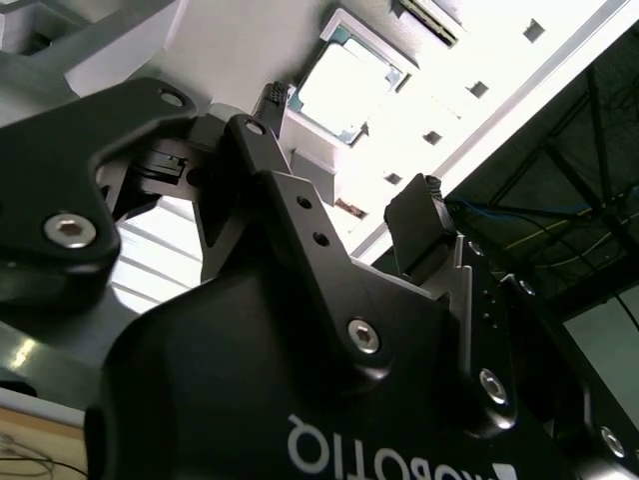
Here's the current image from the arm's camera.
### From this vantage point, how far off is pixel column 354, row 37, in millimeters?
approximately 210 millimeters

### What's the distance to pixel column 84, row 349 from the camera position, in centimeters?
approximately 6.1 centimeters

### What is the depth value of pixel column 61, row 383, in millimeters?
approximately 60 millimeters

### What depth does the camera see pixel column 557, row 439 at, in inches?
approximately 3.7 inches

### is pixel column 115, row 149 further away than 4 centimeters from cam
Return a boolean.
true

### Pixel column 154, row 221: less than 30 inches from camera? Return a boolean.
true

